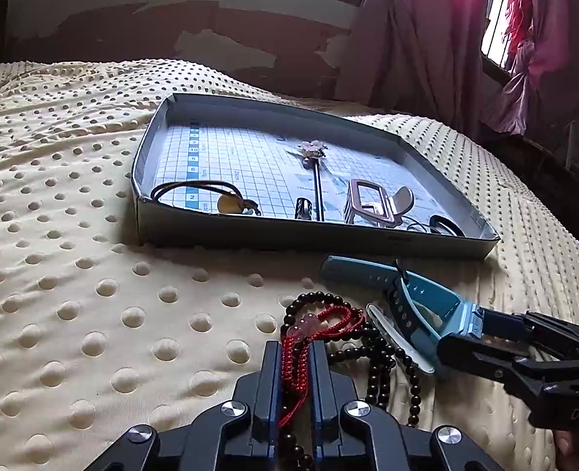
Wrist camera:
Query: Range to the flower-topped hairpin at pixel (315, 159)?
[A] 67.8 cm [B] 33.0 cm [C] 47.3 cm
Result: B
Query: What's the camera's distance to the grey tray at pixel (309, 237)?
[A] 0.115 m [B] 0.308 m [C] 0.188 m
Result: C
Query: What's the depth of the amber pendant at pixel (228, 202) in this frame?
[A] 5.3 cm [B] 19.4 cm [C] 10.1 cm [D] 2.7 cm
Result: B
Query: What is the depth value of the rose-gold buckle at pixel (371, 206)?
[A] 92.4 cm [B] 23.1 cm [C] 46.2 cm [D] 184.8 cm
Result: B
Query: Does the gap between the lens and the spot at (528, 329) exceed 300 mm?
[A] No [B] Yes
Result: A
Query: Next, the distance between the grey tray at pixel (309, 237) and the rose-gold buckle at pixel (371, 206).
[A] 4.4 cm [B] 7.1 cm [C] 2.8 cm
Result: B
